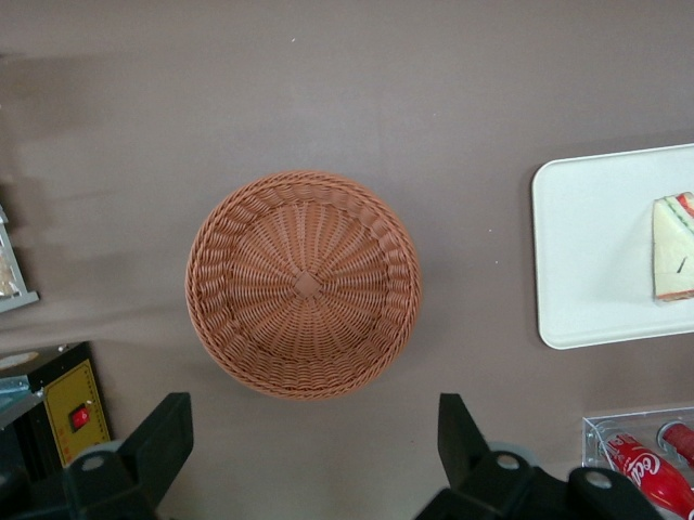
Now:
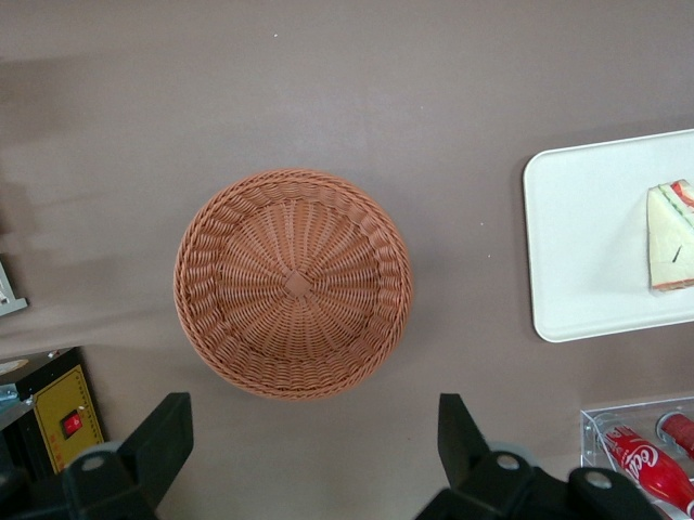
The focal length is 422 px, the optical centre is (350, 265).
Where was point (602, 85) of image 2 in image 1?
[611, 97]
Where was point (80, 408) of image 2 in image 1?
[88, 403]
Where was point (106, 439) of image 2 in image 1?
[112, 435]
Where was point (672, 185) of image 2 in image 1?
[678, 197]
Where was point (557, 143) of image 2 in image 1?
[566, 153]
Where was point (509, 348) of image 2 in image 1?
[513, 353]
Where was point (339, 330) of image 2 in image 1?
[347, 332]
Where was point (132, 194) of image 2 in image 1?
[147, 191]
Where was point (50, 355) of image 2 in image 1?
[60, 349]
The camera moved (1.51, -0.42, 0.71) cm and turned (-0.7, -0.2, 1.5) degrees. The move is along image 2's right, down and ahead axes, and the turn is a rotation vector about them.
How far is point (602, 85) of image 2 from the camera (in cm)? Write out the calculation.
Same point in image 1: (611, 97)
Lens distortion: small
With the camera's turn undone = (611, 97) rotated by (0.7, 0.2, -1.5) degrees = (610, 84)
Shift in x = 610 - 602 = 8 px, too small to triangulate
Estimated depth ≈ 53.9 cm
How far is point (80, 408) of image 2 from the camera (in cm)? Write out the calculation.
Same point in image 1: (88, 403)
Lens distortion: small
With the camera's turn undone = (88, 403) rotated by (0.7, 0.2, -1.5) degrees = (95, 404)
Shift in x = 95 - 80 = 15 px
Pixels from centre = 95 - 350 = -255 px
Depth = (focal length × move right - pixels from centre × move ahead) / shift = (422 × 1.51 - (-255) × 0.71) / 15 = (637.22 - (-181.05)) / 15 = 818.27 / 15 = 54.6 cm
